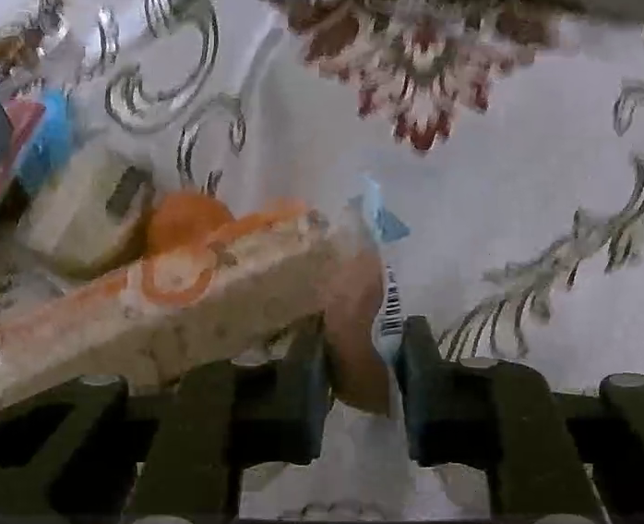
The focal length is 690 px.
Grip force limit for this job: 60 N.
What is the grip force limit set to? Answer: 60 N
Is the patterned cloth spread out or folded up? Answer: Spread out
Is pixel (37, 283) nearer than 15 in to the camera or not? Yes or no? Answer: yes
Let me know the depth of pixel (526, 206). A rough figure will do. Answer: 10 in
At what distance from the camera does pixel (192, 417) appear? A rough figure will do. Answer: 3 in
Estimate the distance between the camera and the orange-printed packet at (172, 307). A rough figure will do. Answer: 8 in
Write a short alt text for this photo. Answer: Dark gripper jaws close on the end of a clear packet with orange printing, above a pale patterned cloth.
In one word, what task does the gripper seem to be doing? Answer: Grasping
